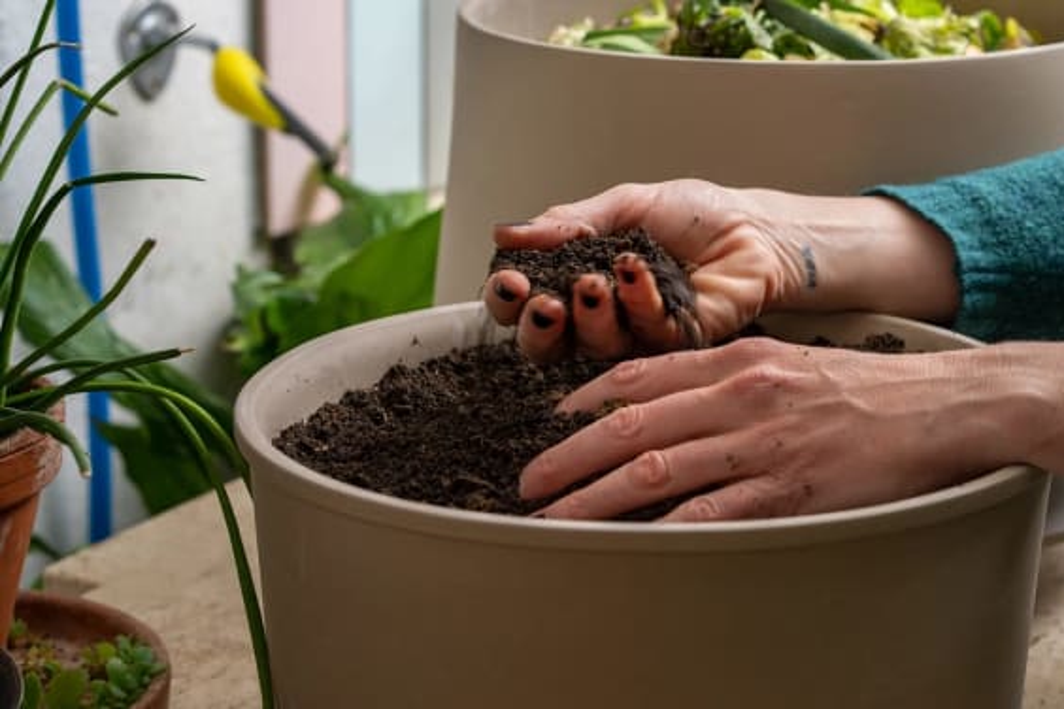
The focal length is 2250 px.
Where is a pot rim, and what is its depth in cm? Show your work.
Location: (587, 528)
Endpoints: (242, 449), (1046, 483)
Size in the image = √((1046 - 242)² + (483 - 449)²) = 805 px
Actual size ≈ 27.0 cm
Distance = focal length × actual size / size in the image = 2250 × 27.0 / 805 = 75.5 cm
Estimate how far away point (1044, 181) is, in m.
1.067
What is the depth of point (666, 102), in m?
1.040
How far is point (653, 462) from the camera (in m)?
0.816
